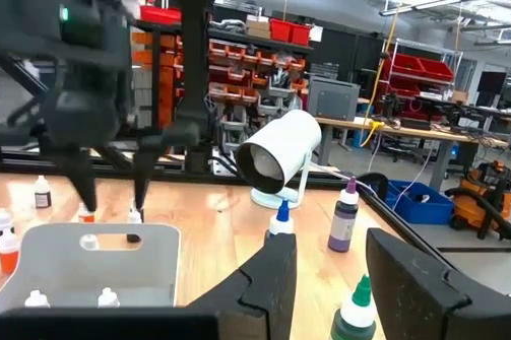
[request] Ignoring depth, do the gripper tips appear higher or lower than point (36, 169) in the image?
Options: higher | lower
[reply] lower
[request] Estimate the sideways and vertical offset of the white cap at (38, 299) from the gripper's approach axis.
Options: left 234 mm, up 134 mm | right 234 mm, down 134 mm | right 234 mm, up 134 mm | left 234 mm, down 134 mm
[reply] left 234 mm, down 134 mm
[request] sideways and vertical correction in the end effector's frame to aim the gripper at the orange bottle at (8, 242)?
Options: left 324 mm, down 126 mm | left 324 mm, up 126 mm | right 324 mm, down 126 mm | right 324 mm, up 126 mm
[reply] left 324 mm, down 126 mm
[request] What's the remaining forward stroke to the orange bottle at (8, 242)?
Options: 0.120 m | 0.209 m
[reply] 0.209 m
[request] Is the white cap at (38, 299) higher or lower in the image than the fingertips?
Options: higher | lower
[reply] lower
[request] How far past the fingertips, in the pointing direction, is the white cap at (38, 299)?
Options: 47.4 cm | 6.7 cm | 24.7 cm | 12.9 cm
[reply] 12.9 cm
